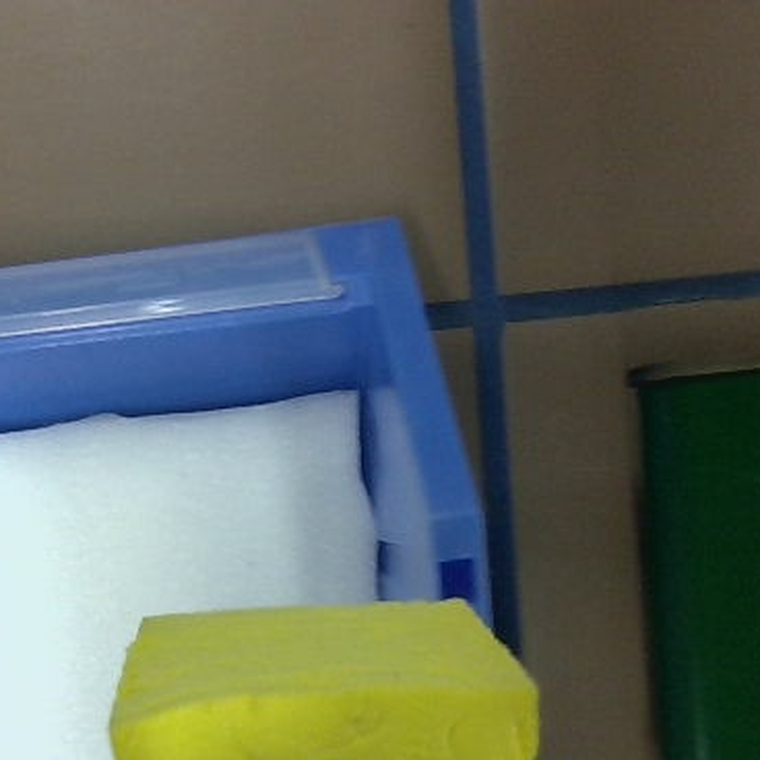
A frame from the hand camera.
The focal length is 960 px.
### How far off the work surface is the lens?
Around 347 mm.

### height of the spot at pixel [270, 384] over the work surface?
Around 34 mm.

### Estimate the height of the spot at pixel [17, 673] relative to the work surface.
Around 32 mm.

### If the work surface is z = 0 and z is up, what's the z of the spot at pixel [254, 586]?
Around 30 mm.

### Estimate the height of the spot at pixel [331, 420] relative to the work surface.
Around 31 mm.

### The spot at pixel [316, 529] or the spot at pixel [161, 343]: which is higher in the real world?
The spot at pixel [161, 343].

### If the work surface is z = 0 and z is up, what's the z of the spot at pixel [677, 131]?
Around 0 mm.

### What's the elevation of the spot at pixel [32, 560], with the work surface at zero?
Around 32 mm.

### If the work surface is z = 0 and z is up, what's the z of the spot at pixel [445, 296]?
Around 0 mm.

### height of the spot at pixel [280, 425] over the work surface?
Around 30 mm.

